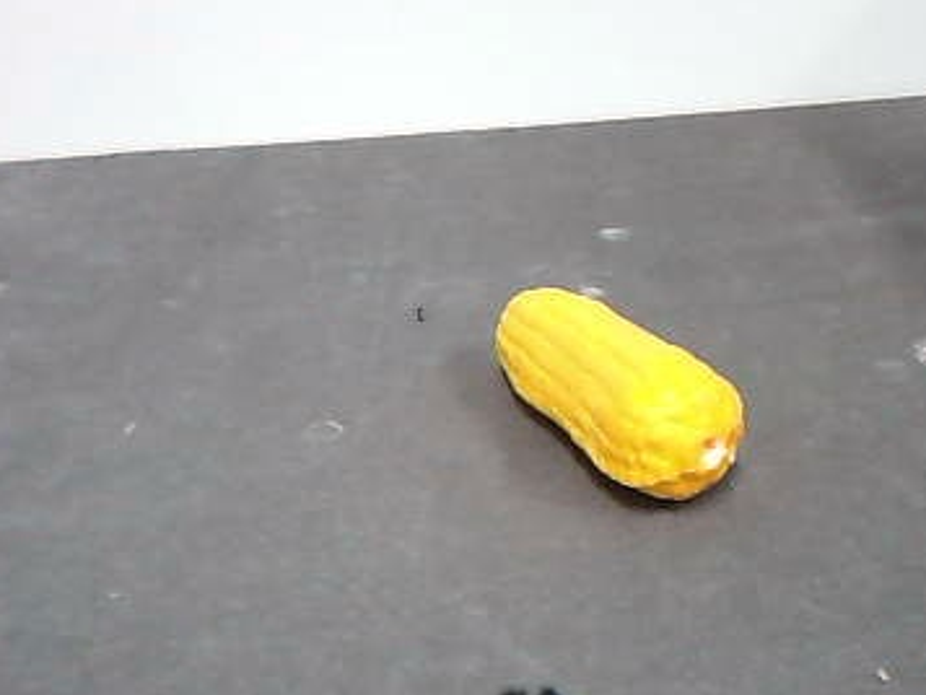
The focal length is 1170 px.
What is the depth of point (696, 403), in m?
0.358
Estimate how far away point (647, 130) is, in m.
0.710
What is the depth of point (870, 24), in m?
0.722
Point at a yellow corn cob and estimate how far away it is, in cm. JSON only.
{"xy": [639, 400], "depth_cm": 36.1}
